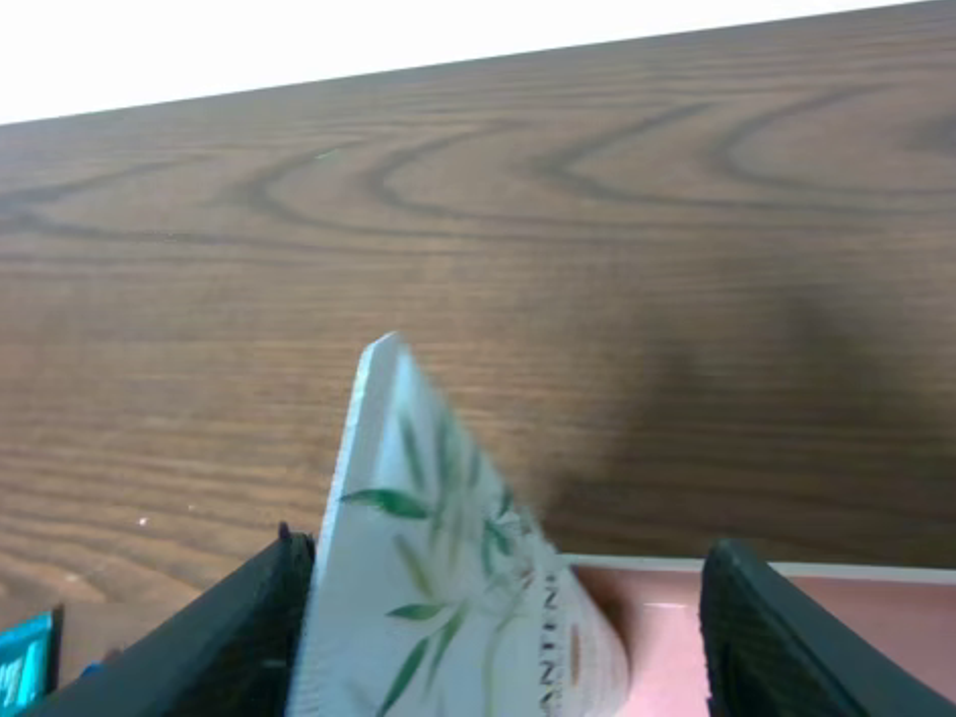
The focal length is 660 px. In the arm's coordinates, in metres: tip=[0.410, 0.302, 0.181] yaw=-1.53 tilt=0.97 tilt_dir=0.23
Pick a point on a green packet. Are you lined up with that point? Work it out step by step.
Green packet: at (15, 679)
Spot straight below the gripper: (556, 624)
Offset right in the image ≈ -0.273 m
Offset up in the image ≈ -0.003 m
Image right, in the arm's axes = (cos(yaw), sin(yaw)) = (cos(-1.53), sin(-1.53)) = (0.041, -0.999)
Image up, in the arm's axes = (-sin(yaw), cos(yaw)) = (0.999, 0.041)
Move = offset right · image right + offset up · image up = -0.273 · (0.041, -0.999) + (-0.003) · (0.999, 0.041) = (-0.014, 0.273) m
New position = tip + move = (0.410, 0.302) + (-0.014, 0.273) = (0.396, 0.575) m
Distance to move = √((-0.014)² + 0.273²) = 0.273 m
Lined up (within 0.02 m)? 0.273 ≥ 0.02, so no
